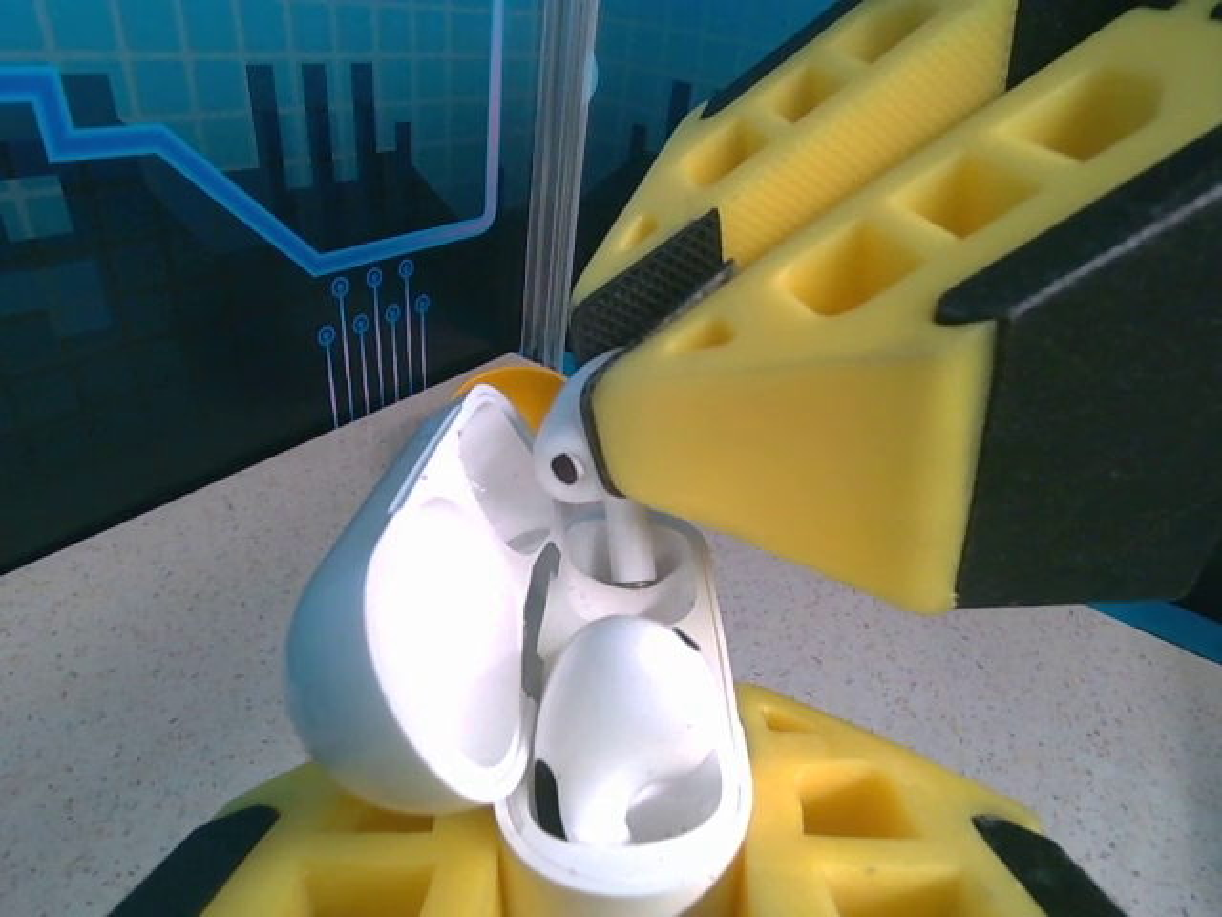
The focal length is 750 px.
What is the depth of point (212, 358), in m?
0.555
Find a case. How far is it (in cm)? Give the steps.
Location: (436, 660)
Opposite edges: (345, 532), (747, 823)
Apparent size = √((747 − 345)² + (823 − 532)²) = 496 px
True size ≈ 3.9 cm
Distance = focal length × true size / apparent size = 750 × 3.9 / 496 = 5.9 cm
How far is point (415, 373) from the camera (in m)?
0.743
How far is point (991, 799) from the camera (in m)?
0.062
